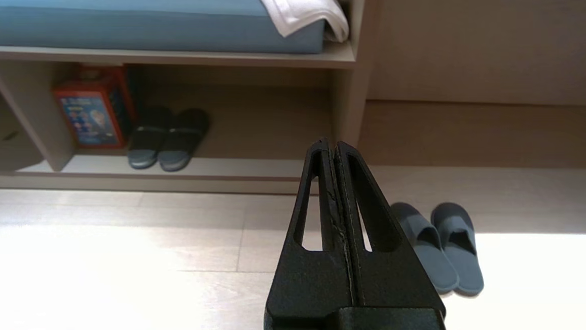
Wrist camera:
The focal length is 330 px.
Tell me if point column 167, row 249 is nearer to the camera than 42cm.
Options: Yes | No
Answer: No
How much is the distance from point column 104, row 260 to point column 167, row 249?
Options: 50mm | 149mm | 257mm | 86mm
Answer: 149mm
